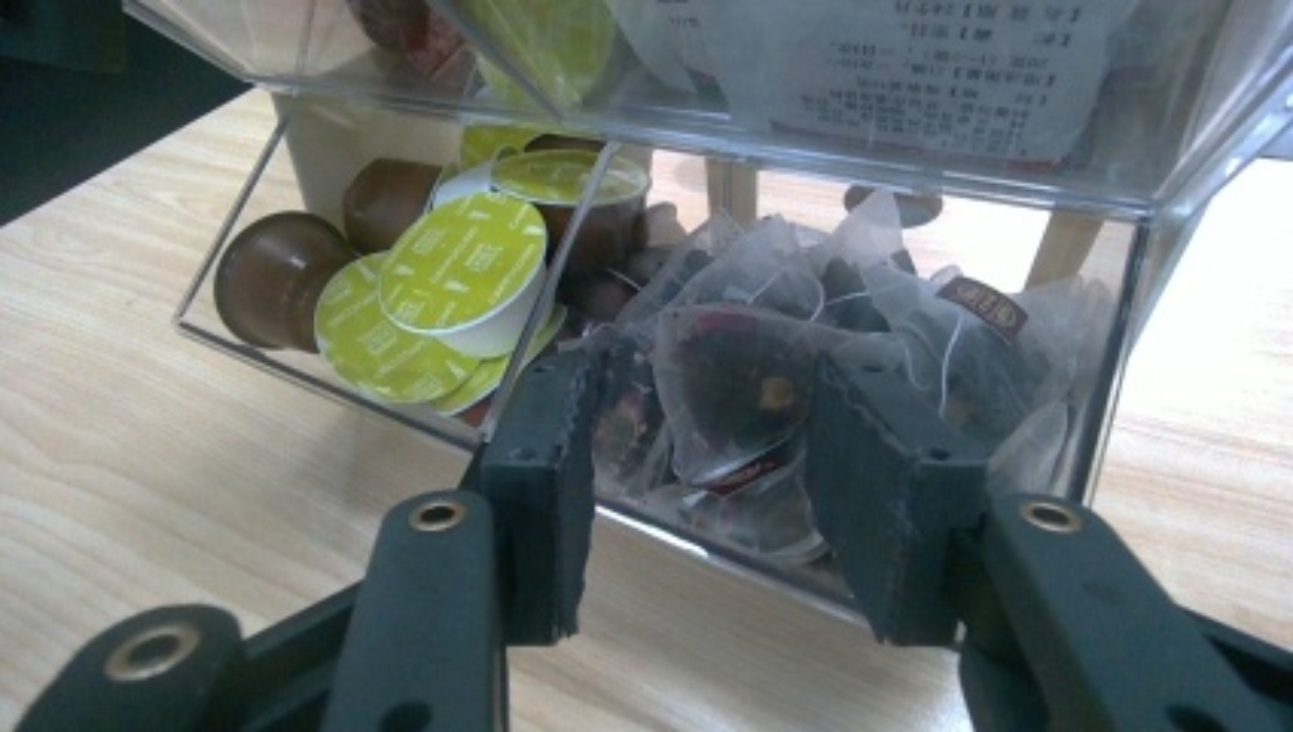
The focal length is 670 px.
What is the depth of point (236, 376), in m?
0.314
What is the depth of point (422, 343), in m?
0.213
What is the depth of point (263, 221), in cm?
22.8
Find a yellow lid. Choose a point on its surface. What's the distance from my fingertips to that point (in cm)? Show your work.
Where the fingertips would meet: pixel (697, 404), depth ≈ 11.2 cm
Yellow lid: pixel (401, 367), depth ≈ 20.7 cm
Forward = object depth - fingertip depth = 20.7 - 11.2 = 9.5 cm
Right of the fingertips ≈ -8.5 cm
Down from the fingertips ≈ -0.6 cm
Distance = √(forward² + right² + down²) = √(9.5² + (-8.5)² + (-0.6)²) = 12.8 cm
